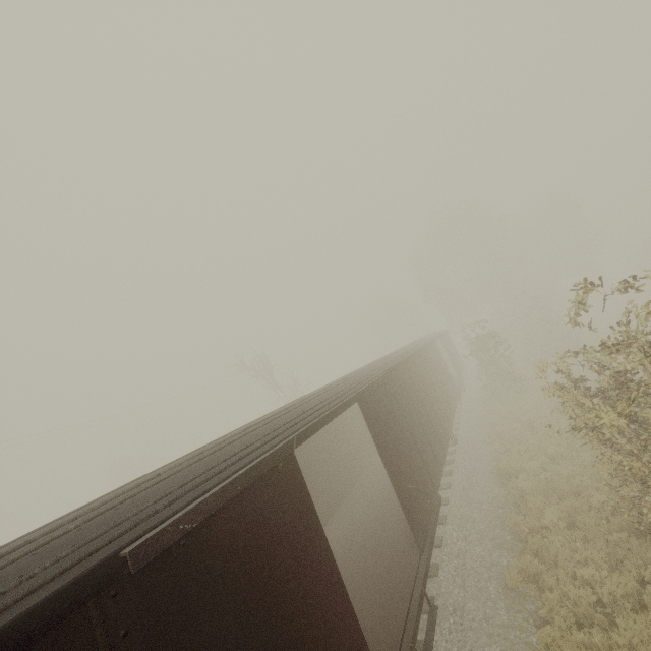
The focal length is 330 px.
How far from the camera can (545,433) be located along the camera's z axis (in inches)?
495

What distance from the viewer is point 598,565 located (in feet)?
22.0

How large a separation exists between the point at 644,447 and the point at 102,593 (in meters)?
9.12

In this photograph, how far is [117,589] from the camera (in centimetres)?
234

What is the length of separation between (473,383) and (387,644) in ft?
81.9

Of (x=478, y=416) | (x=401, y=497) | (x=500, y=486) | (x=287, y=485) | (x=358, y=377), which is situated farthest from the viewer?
(x=478, y=416)

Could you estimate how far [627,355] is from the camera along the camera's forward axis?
5.57m

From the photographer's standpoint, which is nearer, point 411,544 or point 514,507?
point 411,544

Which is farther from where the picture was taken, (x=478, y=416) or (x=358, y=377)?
(x=478, y=416)

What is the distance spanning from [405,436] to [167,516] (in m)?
6.92

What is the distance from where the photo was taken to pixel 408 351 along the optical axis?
14641 mm

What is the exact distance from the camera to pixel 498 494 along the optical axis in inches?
409

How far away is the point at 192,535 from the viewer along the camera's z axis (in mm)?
2914

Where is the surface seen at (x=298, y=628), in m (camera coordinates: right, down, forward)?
(-0.29, 3.20, 3.44)

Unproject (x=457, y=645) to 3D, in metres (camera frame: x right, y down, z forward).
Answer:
(2.43, 5.90, 6.00)

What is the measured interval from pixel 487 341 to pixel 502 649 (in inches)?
690

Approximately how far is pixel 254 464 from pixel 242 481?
0.87 ft

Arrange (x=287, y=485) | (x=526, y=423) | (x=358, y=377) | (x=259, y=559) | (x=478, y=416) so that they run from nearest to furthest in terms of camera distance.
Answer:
(x=259, y=559) < (x=287, y=485) < (x=358, y=377) < (x=526, y=423) < (x=478, y=416)

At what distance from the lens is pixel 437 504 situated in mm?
8312

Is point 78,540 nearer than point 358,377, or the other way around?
point 78,540

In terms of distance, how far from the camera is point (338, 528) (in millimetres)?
9203
